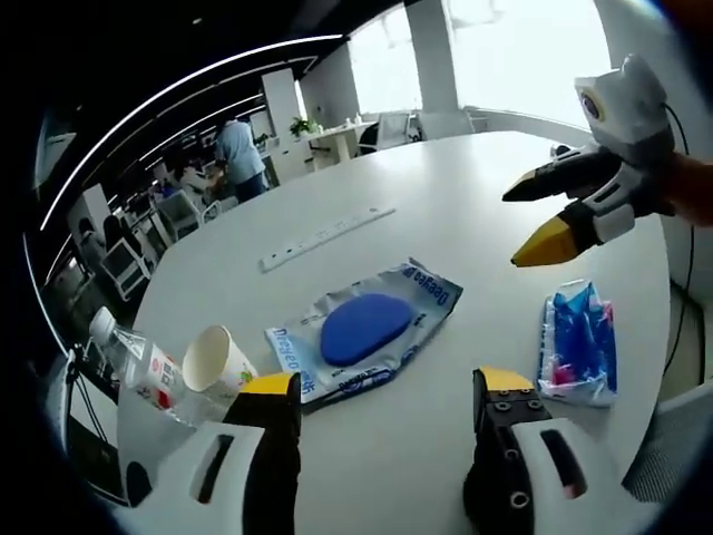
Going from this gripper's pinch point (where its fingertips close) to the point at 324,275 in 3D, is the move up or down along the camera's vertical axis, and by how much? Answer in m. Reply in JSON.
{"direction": "up", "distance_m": 0.048}

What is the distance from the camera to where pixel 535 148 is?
2.890ft

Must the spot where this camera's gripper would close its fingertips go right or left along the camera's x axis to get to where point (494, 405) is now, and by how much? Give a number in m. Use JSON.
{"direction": "right", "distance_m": 0.047}

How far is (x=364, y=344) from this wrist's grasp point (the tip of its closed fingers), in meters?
0.12

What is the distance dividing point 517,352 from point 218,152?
281.3cm

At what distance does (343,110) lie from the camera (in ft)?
12.96

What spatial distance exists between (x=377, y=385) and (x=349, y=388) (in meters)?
0.03

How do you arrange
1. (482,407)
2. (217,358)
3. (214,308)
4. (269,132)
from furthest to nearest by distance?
1. (269,132)
2. (214,308)
3. (217,358)
4. (482,407)

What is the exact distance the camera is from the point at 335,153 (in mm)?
3688

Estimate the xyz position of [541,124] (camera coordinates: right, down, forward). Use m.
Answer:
(1.437, -1.325, 1.395)

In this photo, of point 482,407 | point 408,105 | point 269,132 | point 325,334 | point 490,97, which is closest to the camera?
point 482,407

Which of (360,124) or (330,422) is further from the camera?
(360,124)

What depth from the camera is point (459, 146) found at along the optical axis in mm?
919

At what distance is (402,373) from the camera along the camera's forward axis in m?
0.22

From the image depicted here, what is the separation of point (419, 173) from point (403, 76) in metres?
3.06

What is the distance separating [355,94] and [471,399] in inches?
185.42

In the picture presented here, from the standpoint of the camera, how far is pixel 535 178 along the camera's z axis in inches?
7.00

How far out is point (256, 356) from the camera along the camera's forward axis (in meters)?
0.26

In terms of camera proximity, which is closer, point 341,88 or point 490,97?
point 490,97

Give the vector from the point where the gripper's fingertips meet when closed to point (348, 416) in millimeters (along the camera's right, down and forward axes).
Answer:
(-27, 82, 66)

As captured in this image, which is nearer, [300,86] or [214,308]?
[214,308]

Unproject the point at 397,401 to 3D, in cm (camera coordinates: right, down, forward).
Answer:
(1.6, 11.8, 19.6)

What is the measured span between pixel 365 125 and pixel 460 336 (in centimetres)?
321.5

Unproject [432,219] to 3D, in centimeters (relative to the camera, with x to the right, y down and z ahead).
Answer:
(10.2, -10.5, 43.3)

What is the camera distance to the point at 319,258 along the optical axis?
1.301 ft

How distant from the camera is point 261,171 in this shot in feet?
7.21

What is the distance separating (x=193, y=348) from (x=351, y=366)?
0.17 m
